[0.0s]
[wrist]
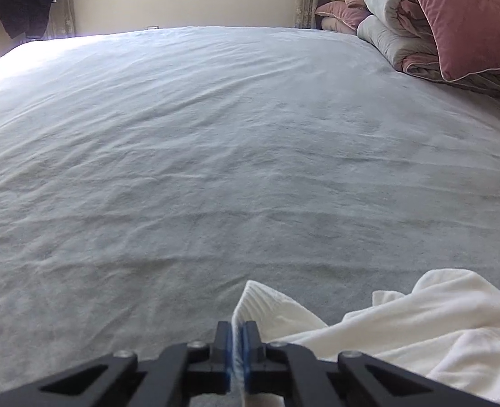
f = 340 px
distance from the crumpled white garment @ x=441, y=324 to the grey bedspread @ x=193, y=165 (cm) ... 27.6
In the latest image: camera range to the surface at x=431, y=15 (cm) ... 67.6
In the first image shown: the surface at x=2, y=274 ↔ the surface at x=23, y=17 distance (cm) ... 220.1
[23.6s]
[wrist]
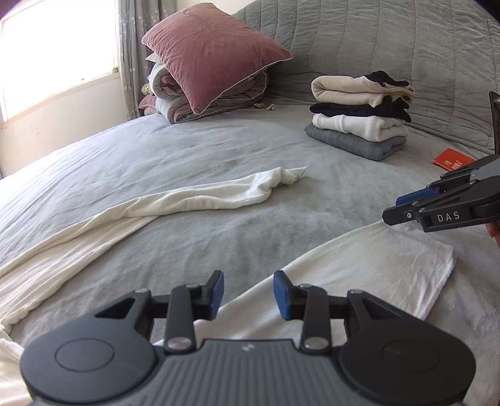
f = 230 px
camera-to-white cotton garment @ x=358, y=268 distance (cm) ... 18.3
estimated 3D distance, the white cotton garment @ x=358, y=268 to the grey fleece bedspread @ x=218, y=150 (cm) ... 38.5
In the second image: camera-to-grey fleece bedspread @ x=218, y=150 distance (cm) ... 47.8
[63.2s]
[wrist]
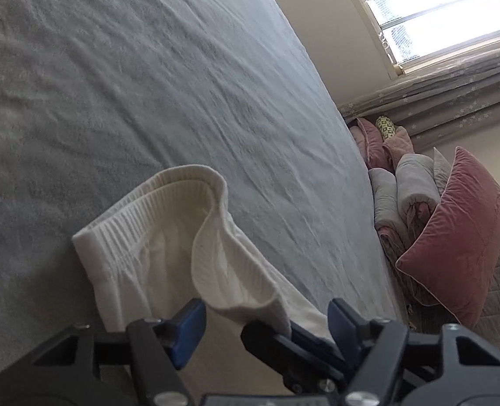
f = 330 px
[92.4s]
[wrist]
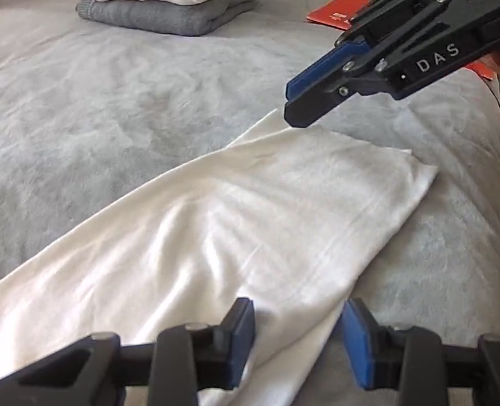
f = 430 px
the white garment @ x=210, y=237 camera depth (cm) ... 20.0
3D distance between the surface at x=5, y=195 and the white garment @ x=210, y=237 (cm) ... 13.0
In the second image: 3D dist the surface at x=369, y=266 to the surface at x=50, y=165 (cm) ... 112.7
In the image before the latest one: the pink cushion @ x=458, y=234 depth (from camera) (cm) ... 96.3
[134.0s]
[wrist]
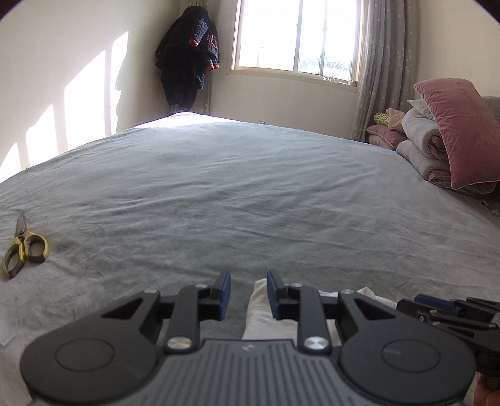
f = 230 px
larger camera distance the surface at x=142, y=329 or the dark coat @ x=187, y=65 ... dark coat @ x=187, y=65
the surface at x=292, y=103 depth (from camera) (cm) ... 225.6
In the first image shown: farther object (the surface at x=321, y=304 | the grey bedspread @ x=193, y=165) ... grey bedspread @ x=193, y=165
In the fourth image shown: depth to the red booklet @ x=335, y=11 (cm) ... 51.8
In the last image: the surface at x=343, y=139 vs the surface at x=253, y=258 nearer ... surface at x=253, y=258
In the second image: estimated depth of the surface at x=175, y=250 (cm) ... 22.2
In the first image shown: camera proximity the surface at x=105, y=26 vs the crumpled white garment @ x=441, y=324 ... crumpled white garment @ x=441, y=324
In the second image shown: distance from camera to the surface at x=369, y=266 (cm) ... 18.3
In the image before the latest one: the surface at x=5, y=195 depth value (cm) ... 22.4
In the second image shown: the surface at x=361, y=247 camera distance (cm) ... 20.3
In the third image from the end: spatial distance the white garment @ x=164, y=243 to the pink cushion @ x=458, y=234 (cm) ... 110.1
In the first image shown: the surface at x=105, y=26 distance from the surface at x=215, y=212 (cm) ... 244.9
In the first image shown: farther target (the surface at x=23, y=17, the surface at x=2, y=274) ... surface at x=23, y=17
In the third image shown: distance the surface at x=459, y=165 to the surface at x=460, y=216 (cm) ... 27.3
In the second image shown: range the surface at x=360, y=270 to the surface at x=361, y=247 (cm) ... 3.1
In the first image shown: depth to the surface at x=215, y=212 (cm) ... 29.0
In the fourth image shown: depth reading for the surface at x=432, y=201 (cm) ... 22.8
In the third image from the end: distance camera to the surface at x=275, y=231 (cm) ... 34.8
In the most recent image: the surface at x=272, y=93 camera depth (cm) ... 224.2
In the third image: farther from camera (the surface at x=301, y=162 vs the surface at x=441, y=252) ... surface at x=441, y=252
